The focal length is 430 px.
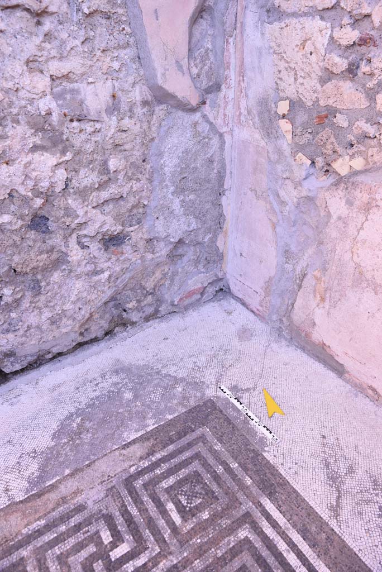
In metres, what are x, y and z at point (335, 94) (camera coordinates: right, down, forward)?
(0.43, -0.57, 1.25)

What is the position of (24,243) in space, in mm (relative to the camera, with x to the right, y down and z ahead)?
(-536, -136, 1370)

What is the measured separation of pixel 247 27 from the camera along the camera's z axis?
1.40 metres

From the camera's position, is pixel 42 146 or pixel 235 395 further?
pixel 235 395

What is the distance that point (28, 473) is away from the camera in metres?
1.30

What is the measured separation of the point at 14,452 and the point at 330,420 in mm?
1038

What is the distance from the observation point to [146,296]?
69.7 inches

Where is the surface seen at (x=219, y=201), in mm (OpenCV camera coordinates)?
(119, -349, 1765)

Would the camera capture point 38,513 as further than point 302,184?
No

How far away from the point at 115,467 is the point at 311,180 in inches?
44.0

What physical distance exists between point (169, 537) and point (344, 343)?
86 cm

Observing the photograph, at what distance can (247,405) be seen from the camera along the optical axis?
1487mm

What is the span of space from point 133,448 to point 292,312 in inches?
31.3

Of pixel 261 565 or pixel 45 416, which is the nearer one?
pixel 261 565

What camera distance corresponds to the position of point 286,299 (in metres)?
1.70

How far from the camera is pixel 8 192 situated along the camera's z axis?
49.9 inches

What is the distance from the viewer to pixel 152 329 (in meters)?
1.81

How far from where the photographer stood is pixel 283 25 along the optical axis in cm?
129

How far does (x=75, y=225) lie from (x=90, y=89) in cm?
43

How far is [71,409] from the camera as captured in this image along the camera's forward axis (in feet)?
4.86

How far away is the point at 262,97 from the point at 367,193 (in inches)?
19.5
